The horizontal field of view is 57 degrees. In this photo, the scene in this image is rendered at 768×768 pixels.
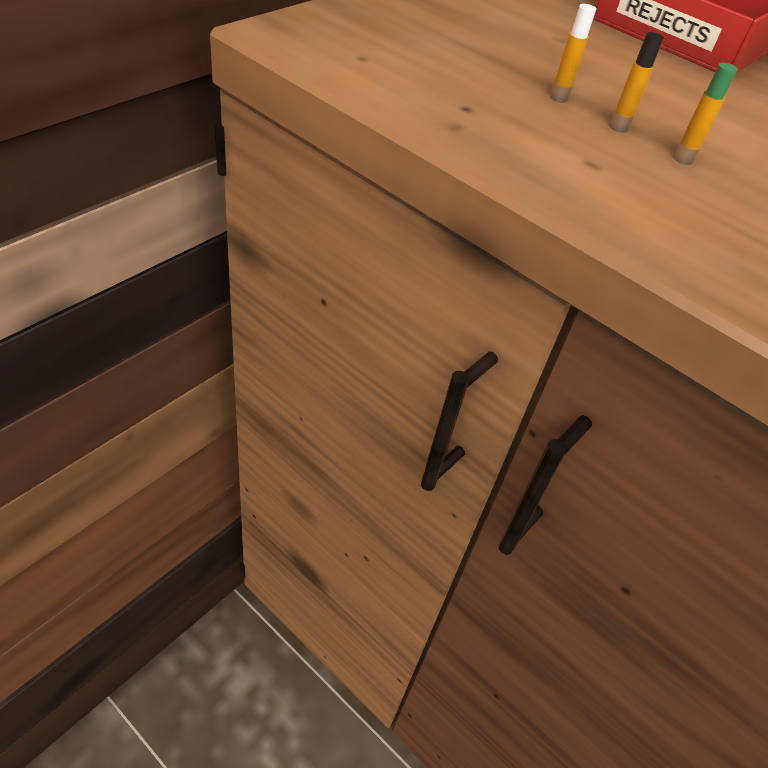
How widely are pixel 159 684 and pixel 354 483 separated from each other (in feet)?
2.017

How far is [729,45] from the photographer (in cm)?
50.4

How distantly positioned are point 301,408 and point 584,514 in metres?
0.291

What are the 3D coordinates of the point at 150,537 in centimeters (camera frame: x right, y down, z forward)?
(-28.8, 18.9, 87.5)

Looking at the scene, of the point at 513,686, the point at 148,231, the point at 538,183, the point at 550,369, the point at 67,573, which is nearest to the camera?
the point at 538,183

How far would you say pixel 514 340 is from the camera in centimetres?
43.0

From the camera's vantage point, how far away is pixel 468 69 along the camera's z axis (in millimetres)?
472

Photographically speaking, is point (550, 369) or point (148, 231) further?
point (148, 231)

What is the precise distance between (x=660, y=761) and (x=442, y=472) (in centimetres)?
29.5

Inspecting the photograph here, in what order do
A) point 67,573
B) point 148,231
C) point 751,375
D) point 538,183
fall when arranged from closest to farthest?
point 751,375, point 538,183, point 148,231, point 67,573

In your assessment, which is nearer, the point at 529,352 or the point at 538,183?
the point at 538,183

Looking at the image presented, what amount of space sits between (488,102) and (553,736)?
55.1 cm

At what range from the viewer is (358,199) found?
46.0cm

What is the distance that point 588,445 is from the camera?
433 millimetres

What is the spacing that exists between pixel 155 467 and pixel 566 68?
0.582m

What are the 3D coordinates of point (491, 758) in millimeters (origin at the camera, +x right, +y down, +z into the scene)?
(118, 410, 777)

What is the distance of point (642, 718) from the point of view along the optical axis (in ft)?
1.779

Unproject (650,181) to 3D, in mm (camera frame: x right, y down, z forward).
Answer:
(152, -115, 404)

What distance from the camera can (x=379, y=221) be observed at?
45.7cm

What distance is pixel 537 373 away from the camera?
431mm

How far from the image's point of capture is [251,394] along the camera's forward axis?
718mm

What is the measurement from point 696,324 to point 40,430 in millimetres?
535

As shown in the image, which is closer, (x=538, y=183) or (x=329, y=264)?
(x=538, y=183)
